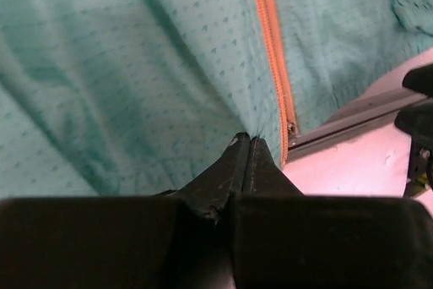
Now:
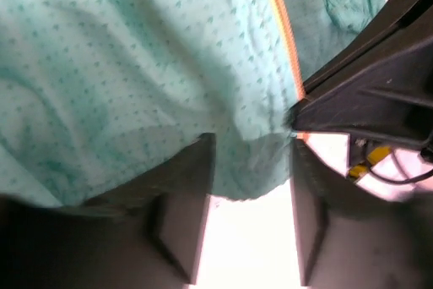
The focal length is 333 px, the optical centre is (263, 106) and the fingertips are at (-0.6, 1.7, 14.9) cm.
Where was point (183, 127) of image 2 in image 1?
[207, 128]
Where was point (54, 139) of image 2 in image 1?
[91, 132]
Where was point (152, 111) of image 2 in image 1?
[180, 110]
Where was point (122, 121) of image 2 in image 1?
[153, 119]
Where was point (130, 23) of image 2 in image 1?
[156, 24]
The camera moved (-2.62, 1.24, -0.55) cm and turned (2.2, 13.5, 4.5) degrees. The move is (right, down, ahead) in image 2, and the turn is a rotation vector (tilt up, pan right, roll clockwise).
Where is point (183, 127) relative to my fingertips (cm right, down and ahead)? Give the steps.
Match in image 1: (207, 128)
Lens distortion: small
With the camera's turn undone = (207, 128) rotated by (-2.2, -13.5, -4.5) degrees = (124, 151)
Parallax in x = 124 - 183 = -59 px
Pixels from centre = 124 - 263 = -139 px
Depth = (focal length * move right - pixels from centre * move ahead) / parallax = (333 * (-2.62) - (-139) * (-0.55)) / (-59) = (-872.46 - 76.45) / (-59) = -948.91 / (-59) = 16.1 cm
Right of the camera = (x - centre x) * depth / focal length = (183 - 263) * 16.1 / 333 = -3.9 cm
Down from the camera = (y - centre y) * depth / focal length = (127 - 106) * 16.1 / 333 = 1.0 cm
From the fingertips = (right, down, depth) - fingertips = (-3.9, 1.0, 16.1) - (-0.6, 1.7, 14.9) = (-3.3, -0.7, 1.2) cm
Would closing now pinch that exact spot? maybe
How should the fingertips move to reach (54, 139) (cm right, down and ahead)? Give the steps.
Match in image 1: (91, 132)
Lens distortion: small
With the camera's turn undone = (91, 132) rotated by (-2.2, -13.5, -4.5) degrees = (-22, 170)
Parallax in x = -22 - 54 = -76 px
Pixels from centre = -22 - 263 = -285 px
Depth = (focal length * move right - pixels from centre * move ahead) / parallax = (333 * (-2.62) - (-285) * (-0.55)) / (-76) = (-872.46 - 156.75) / (-76) = -1029.21 / (-76) = 13.5 cm
Right of the camera = (x - centre x) * depth / focal length = (54 - 263) * 13.5 / 333 = -8.5 cm
Down from the camera = (y - centre y) * depth / focal length = (139 - 106) * 13.5 / 333 = 1.3 cm
From the fingertips = (right, down, depth) - fingertips = (-8.5, 1.3, 13.5) - (-0.6, 1.7, 14.9) = (-7.9, -0.4, -1.4) cm
Would closing now pinch that exact spot? no
